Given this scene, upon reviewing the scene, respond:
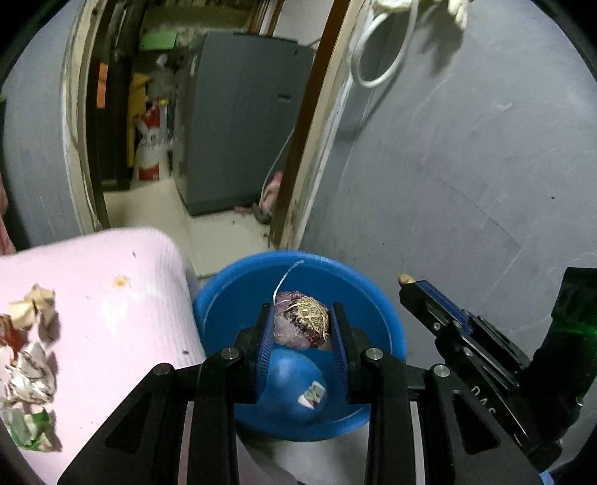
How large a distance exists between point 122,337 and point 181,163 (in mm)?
1050

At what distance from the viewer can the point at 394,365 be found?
7.0cm

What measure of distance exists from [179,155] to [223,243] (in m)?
0.525

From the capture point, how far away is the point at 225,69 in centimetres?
61.7

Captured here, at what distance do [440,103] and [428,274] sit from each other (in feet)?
1.517

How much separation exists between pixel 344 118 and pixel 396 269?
0.495 m

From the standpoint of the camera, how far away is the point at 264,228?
1.083m

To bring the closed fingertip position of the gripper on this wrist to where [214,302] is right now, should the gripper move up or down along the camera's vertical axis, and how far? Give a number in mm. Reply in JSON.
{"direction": "down", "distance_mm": 31}

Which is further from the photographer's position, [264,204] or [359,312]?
[264,204]

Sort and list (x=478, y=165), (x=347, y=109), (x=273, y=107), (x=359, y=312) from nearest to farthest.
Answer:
1. (x=359, y=312)
2. (x=478, y=165)
3. (x=347, y=109)
4. (x=273, y=107)

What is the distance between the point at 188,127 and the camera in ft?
2.400

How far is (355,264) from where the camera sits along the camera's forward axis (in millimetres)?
800

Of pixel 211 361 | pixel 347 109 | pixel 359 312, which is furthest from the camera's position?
pixel 347 109

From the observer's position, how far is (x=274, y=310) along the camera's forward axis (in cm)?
11.7

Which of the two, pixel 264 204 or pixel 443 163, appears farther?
pixel 264 204

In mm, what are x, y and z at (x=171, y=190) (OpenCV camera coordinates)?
(-741, -348, 1146)

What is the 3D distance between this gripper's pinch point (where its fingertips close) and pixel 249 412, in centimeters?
13.4

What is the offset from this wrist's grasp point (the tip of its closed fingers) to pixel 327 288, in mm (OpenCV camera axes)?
(44, 26, 237)

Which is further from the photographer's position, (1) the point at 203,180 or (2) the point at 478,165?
(1) the point at 203,180

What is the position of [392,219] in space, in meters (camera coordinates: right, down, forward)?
(0.274, -0.093, 0.633)

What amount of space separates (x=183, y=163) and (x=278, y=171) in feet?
1.500

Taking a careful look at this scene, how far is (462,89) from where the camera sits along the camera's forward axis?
343 mm

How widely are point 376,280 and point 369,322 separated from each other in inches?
16.98

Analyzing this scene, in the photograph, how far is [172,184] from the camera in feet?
3.922

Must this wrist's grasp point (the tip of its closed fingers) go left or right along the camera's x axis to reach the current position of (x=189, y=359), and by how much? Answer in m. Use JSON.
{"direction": "left", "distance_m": 0.072}

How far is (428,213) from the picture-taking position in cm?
52.8

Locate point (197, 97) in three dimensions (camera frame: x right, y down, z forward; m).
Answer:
(-0.376, -0.567, 0.642)
